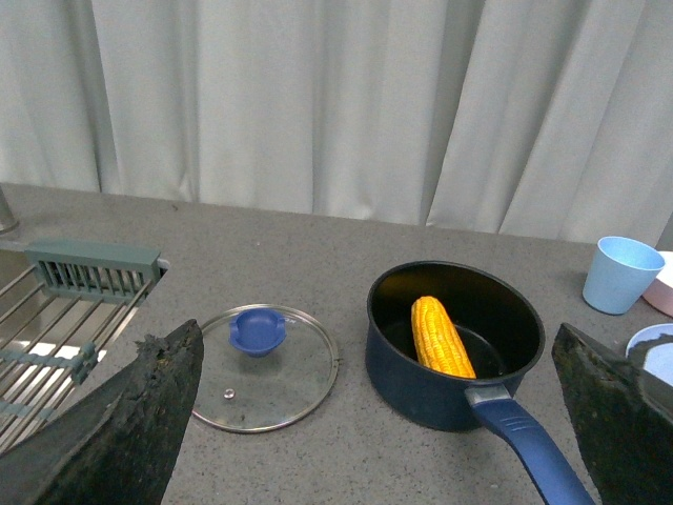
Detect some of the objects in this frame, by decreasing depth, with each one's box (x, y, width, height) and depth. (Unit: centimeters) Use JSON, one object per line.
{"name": "dish drying rack", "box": [0, 240, 164, 212], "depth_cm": 62.7}
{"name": "light blue cup", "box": [583, 237, 82, 78], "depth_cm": 52.0}
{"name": "white blue plate", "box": [626, 324, 47, 62], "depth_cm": 48.2}
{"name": "dark blue pot", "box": [366, 262, 179, 169], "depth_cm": 46.3}
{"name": "glass pot lid", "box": [192, 304, 147, 128], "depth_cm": 44.7}
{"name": "yellow toy corn", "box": [411, 297, 65, 82], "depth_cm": 40.9}

